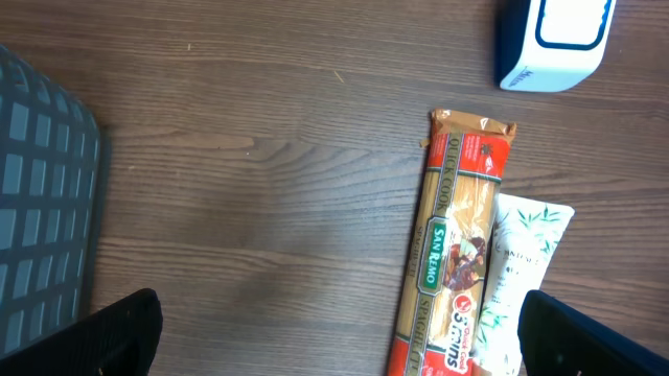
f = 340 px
Q1. Tell me the distance from the viewpoint to point (487, 276). In centimetres, please.
A1. 36.3

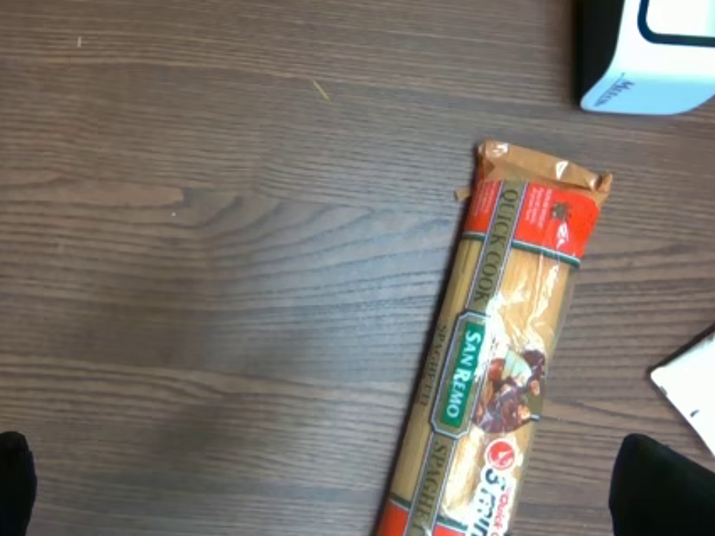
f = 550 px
Q2. Tell me the distance from the viewpoint to point (520, 113). In centimetres, please.
A2. 41.7

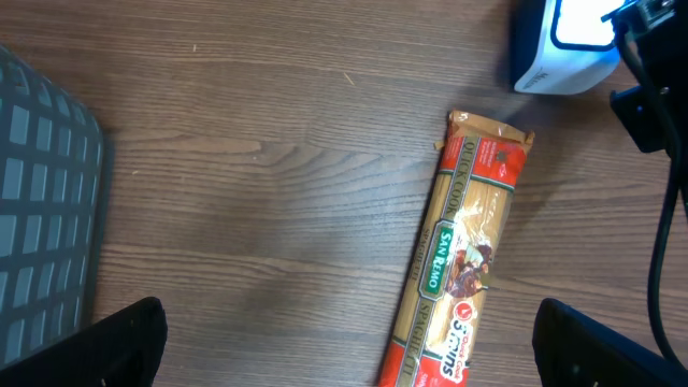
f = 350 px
Q3. Tell me the distance from the viewpoint to point (385, 91). In centimetres, please.
A3. 39.8

